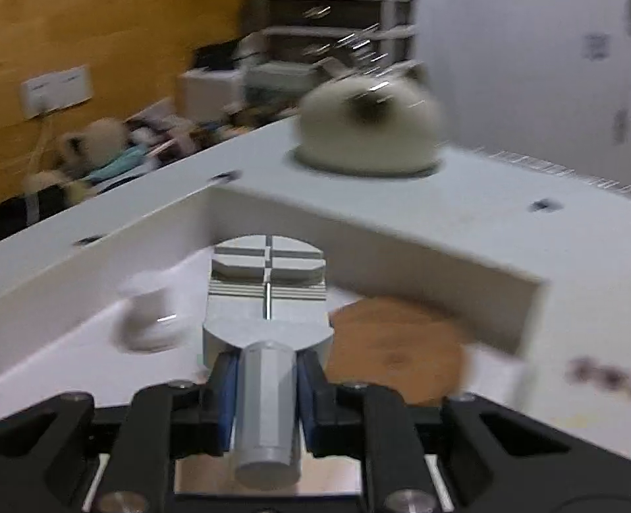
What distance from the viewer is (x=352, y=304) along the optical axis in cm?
32.4

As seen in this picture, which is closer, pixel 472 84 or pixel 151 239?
pixel 151 239

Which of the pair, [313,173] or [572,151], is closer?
[313,173]

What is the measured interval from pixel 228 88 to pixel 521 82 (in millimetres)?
727

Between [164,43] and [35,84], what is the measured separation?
15.32 inches

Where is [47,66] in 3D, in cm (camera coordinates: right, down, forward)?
(-59.4, -42.5, 92.1)

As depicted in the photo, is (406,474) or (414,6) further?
(414,6)

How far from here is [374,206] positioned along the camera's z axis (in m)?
0.479

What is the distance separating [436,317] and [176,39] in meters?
1.181

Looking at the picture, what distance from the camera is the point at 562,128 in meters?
1.051

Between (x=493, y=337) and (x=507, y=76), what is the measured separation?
38.82 inches

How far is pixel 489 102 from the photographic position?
1132 mm

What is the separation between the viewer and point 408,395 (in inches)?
10.03

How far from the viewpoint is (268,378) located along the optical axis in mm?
122

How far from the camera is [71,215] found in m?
0.468

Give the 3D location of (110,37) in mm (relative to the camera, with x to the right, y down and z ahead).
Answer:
(-490, -534, 1035)

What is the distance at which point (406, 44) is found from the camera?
3.702 feet
